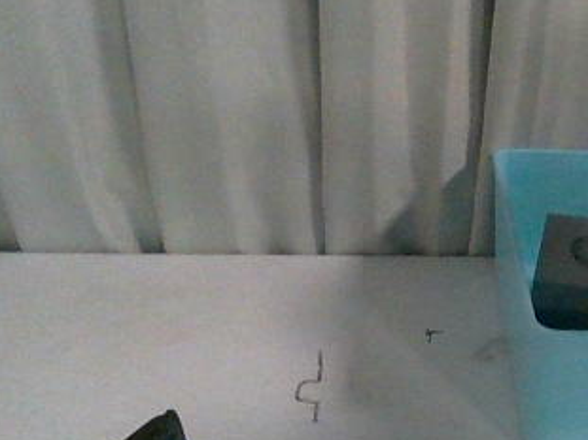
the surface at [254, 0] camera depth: 21 inches
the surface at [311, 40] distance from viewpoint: 22 inches
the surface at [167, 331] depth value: 22 inches
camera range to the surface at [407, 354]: 20 inches
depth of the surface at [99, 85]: 23 inches
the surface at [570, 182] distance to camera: 22 inches
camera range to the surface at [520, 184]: 22 inches
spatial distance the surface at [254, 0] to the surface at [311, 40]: 2 inches
